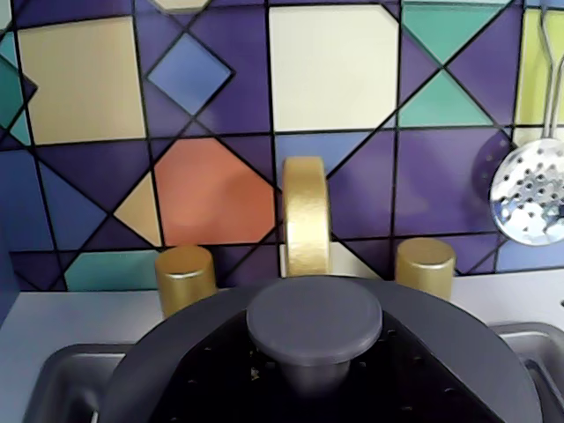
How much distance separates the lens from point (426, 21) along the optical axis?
24.6cm

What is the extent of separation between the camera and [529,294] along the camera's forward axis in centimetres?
28.9

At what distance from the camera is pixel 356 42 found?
0.817 ft

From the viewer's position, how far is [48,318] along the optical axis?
280 millimetres

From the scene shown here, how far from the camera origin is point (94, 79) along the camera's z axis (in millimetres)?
253

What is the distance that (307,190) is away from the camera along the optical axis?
0.205 m

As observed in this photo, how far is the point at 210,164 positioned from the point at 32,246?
0.107 metres

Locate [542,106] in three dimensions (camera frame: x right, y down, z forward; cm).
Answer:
(11.3, -4.8, 26.5)

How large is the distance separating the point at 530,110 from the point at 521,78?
1.7 centimetres

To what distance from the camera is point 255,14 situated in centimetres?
24.2

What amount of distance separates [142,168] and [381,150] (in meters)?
0.113

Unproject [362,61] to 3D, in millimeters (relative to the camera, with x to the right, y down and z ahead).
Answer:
(26, -65, 253)

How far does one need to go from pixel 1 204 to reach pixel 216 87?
12.7 centimetres

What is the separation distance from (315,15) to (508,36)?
0.284 ft

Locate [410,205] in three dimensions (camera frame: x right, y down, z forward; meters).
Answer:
(0.053, -0.001, 0.287)

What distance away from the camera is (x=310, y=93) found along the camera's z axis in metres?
0.258

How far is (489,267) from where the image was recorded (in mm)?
306

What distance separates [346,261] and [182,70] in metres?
0.126
